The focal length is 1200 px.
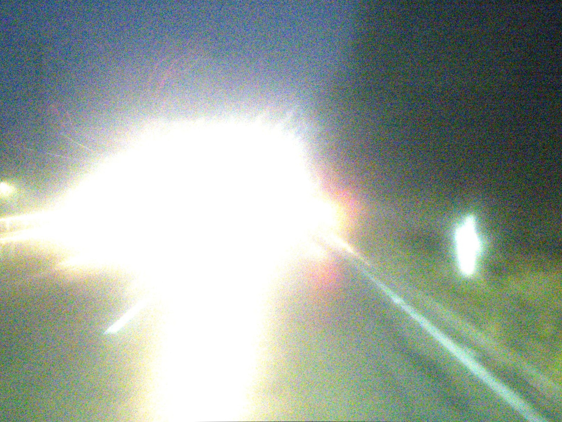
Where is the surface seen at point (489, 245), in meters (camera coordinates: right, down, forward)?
(2.87, 0.47, 16.53)

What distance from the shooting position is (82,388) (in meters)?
9.11

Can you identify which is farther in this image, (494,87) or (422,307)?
(494,87)

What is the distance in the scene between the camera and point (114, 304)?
51.7 ft

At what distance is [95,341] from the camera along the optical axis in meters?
11.6

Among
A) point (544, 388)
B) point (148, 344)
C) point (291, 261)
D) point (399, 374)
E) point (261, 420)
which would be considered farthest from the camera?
point (291, 261)

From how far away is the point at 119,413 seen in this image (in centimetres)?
799

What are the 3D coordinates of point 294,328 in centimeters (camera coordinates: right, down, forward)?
(15, 125, 1289)

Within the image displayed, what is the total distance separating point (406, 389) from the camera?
9050 mm

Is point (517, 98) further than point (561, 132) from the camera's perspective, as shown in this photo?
Yes

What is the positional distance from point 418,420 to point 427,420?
0.12 meters

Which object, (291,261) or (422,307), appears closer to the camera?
(422,307)

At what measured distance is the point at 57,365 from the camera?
408 inches

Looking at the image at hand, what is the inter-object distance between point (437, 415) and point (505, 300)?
530 centimetres

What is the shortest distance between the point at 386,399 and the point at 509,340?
2.60 meters

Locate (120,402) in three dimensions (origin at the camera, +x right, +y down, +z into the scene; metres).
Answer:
(-1.14, 1.36, 8.61)

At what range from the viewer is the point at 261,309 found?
14916mm

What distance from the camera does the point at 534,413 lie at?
27.0 ft

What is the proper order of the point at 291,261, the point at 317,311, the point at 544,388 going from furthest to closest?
the point at 291,261, the point at 317,311, the point at 544,388

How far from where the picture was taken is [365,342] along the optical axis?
12.0 m

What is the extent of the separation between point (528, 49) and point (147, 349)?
23029 millimetres

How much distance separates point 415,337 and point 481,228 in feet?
14.6

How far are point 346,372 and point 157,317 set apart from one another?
436 cm
